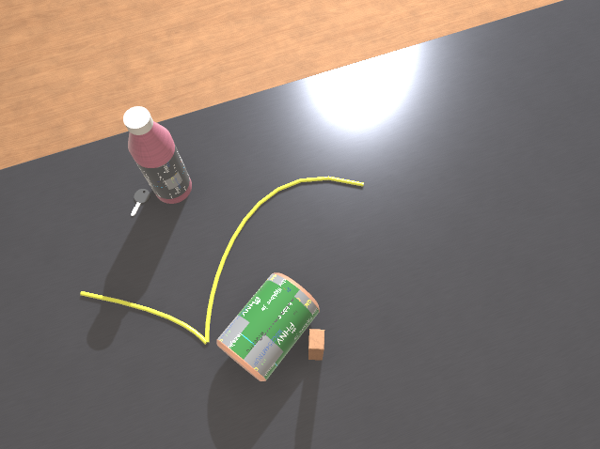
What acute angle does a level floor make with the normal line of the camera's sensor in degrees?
67
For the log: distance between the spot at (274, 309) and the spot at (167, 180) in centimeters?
22.3
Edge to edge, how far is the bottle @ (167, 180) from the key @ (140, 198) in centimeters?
0.7
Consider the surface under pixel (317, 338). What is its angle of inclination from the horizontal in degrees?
0
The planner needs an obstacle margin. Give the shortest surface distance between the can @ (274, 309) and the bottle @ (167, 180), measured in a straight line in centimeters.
17.8
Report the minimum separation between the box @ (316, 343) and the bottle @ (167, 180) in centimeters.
26.5
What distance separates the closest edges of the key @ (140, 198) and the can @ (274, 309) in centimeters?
21.7
